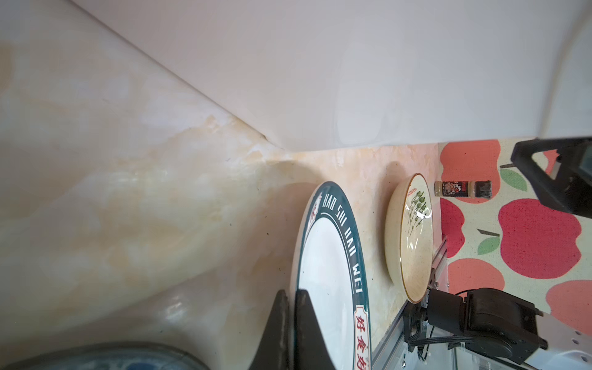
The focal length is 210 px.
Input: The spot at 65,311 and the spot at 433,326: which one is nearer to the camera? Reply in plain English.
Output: It's the spot at 65,311.
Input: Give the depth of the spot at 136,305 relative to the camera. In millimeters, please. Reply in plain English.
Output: I'd say 95 mm.
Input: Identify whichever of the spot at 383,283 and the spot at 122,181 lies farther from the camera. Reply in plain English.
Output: the spot at 383,283
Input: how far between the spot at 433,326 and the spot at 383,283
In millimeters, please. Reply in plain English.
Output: About 220 mm.
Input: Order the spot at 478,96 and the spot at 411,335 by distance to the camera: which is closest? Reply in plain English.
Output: That would be the spot at 478,96.
